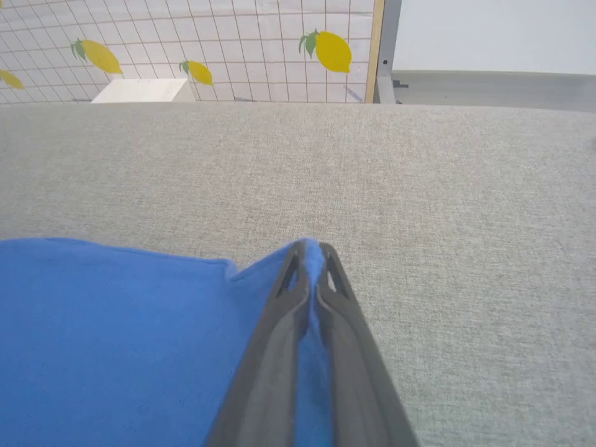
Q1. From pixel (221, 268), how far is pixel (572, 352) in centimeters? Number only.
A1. 17.1

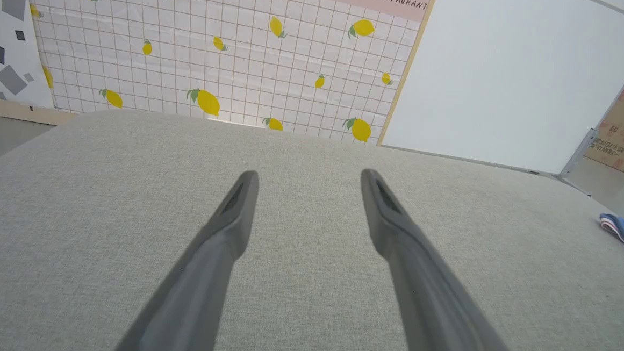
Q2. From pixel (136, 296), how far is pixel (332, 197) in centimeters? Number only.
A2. 21.9

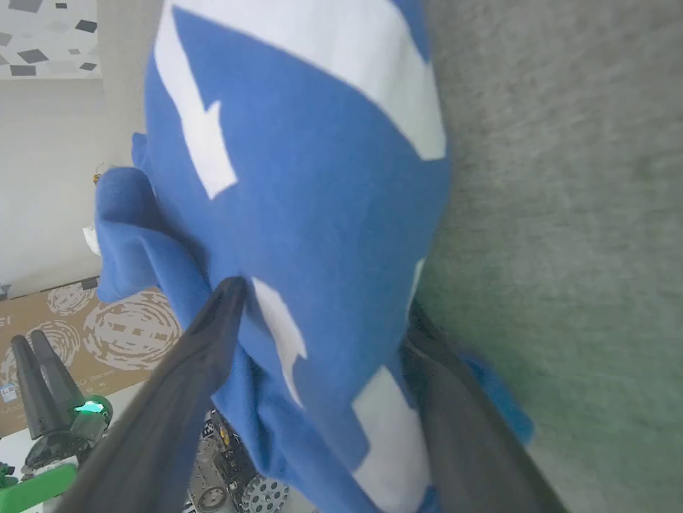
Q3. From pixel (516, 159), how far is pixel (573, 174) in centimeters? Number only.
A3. 1.0

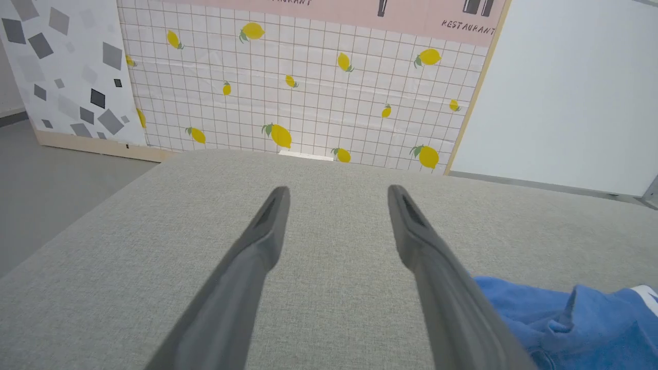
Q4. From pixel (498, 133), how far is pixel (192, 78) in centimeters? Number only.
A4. 126.1

